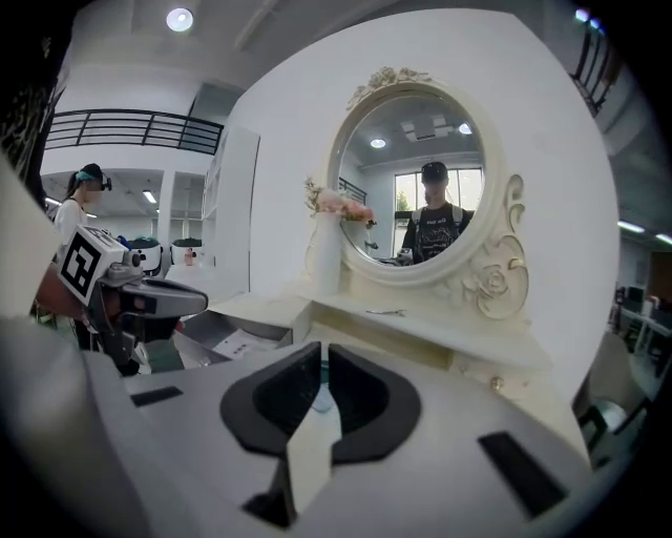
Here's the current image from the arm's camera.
The point at 393,296 has a depth from the camera of 39.7 cm.
Seen from the camera, the point at 397,291 lies at a depth of 38.9 cm.
The image puts the point at 378,205 at a depth of 44.3 cm.
Of the point at 233,332 and the point at 200,230, the camera is closer to the point at 233,332.
By my estimate, the point at 212,207 is 102.0 cm from the camera.
The depth of the point at 290,274 is 72.2 cm.
